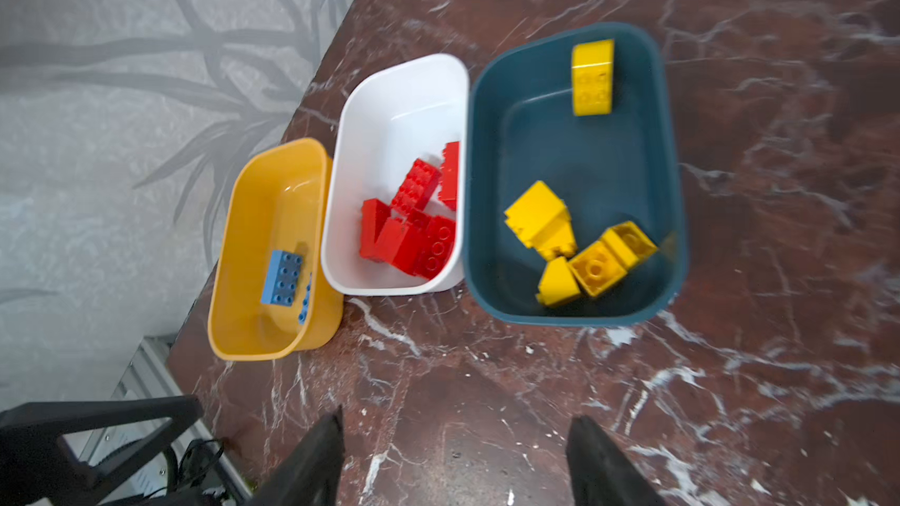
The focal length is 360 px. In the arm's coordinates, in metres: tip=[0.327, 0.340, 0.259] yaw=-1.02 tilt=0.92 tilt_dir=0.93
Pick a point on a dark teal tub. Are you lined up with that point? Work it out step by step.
Dark teal tub: pixel (605, 161)
Spot straight below the gripper: (571, 388)
Offset right in the picture ≈ 0.055 m
Offset up in the picture ≈ 0.189 m
Picture right, in the arm's axes = (cos(yaw), sin(yaw)) = (cos(-1.02), sin(-1.02)) = (0.523, -0.852)
Picture up, in the arm's axes = (-sin(yaw), cos(yaw)) = (0.852, 0.523)
Move = offset right × picture right + offset up × picture up = 0.055 × (0.523, -0.852) + 0.189 × (0.852, 0.523) = (0.190, 0.052) m
New position = tip + move = (0.327, 0.340) + (0.190, 0.052) = (0.517, 0.392) m
Length of the move = √(0.190² + 0.052²) = 0.197 m
Lined up (within 0.02 m)? 0.197 ≥ 0.02, so no
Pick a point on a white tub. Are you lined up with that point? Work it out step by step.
White tub: pixel (405, 108)
Spot straight below the gripper: (571, 388)
Offset right in the picture ≈ -0.164 m
Offset up in the picture ≈ 0.311 m
Picture right, in the arm's axes = (cos(yaw), sin(yaw)) = (cos(-1.02), sin(-1.02)) = (0.523, -0.852)
Picture up, in the arm's axes = (-sin(yaw), cos(yaw)) = (0.852, 0.523)
Move = offset right × picture right + offset up × picture up = -0.164 × (0.523, -0.852) + 0.311 × (0.852, 0.523) = (0.179, 0.302) m
New position = tip + move = (0.327, 0.340) + (0.179, 0.302) = (0.506, 0.642) m
Length of the move = √(0.179² + 0.302²) = 0.351 m
Lined up (within 0.02 m)? 0.351 ≥ 0.02, so no
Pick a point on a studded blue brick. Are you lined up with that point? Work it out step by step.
Studded blue brick: pixel (286, 261)
Spot straight below the gripper: (571, 388)
Offset right in the picture ≈ -0.326 m
Offset up in the picture ≈ 0.138 m
Picture right, in the arm's axes = (cos(yaw), sin(yaw)) = (cos(-1.02), sin(-1.02)) = (0.523, -0.852)
Picture up, in the arm's axes = (-sin(yaw), cos(yaw)) = (0.852, 0.523)
Move = offset right × picture right + offset up × picture up = -0.326 × (0.523, -0.852) + 0.138 × (0.852, 0.523) = (-0.053, 0.350) m
New position = tip + move = (0.327, 0.340) + (-0.053, 0.350) = (0.274, 0.690) m
Length of the move = √((-0.053)² + 0.350²) = 0.354 m
Lined up (within 0.02 m)? 0.354 ≥ 0.02, so no
